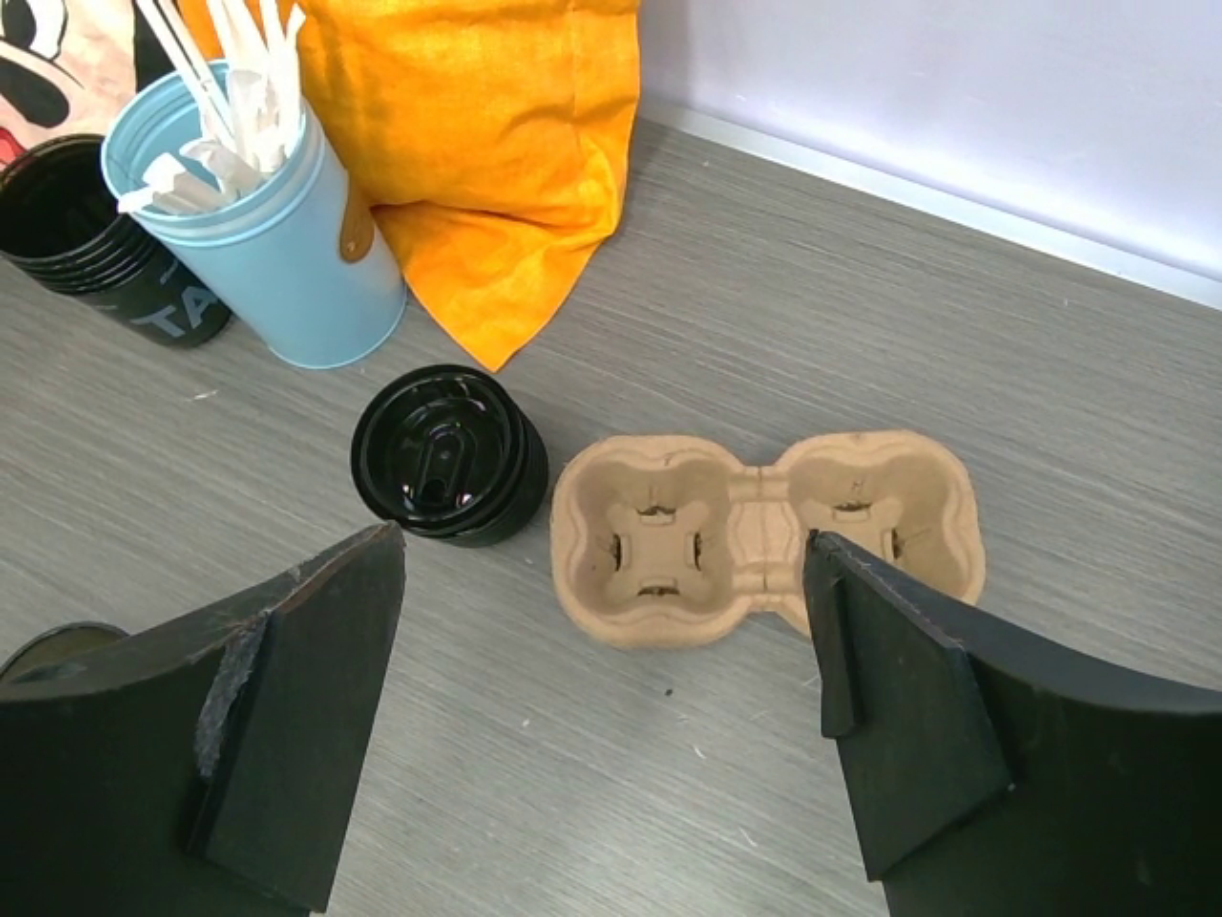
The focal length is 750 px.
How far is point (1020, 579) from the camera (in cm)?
42.1
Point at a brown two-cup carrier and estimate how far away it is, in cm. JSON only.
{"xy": [764, 532], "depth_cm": 37.5}
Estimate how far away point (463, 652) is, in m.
0.429
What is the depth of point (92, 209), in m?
0.461
